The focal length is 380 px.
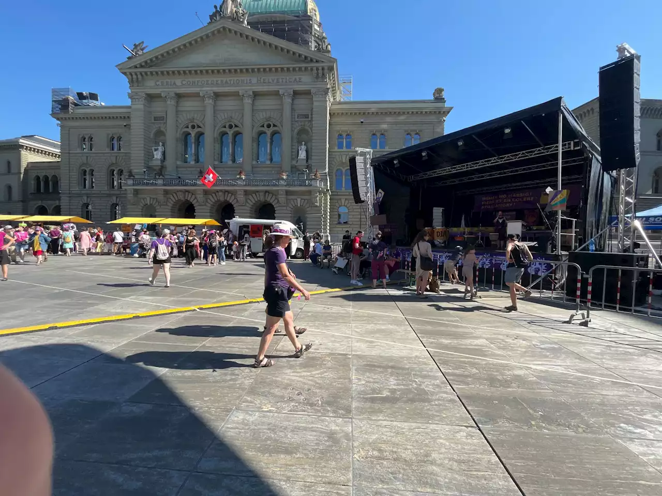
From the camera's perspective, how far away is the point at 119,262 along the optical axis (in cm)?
1875

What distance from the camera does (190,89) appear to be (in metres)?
39.5

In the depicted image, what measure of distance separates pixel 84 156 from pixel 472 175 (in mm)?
48014

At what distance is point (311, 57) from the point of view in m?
37.8

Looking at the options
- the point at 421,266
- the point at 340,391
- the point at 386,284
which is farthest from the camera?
the point at 386,284

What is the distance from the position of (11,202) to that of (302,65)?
4570 centimetres

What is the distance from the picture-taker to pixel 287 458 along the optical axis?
2910 millimetres

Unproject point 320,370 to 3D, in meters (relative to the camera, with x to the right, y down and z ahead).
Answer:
(-0.13, 1.52, 4.66)

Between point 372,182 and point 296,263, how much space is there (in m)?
6.63

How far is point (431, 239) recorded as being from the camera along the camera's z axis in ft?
63.9

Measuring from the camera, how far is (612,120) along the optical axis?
29.9 ft

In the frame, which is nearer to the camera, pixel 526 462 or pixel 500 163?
pixel 526 462

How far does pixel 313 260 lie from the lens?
19.7 metres

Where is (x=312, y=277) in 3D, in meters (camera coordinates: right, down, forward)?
(-0.72, 1.14, 14.66)

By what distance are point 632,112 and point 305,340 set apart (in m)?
9.17

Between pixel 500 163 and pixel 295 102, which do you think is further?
pixel 295 102

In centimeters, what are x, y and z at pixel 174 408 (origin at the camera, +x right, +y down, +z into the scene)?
(-150, 154, 361)

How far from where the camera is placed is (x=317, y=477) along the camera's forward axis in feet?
8.90

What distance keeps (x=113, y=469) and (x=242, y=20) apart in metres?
47.9

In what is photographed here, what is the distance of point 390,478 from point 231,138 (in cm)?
4151

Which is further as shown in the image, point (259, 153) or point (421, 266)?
point (259, 153)

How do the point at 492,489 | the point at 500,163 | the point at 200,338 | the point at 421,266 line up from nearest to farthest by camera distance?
1. the point at 492,489
2. the point at 200,338
3. the point at 421,266
4. the point at 500,163

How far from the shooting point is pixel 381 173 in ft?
61.3
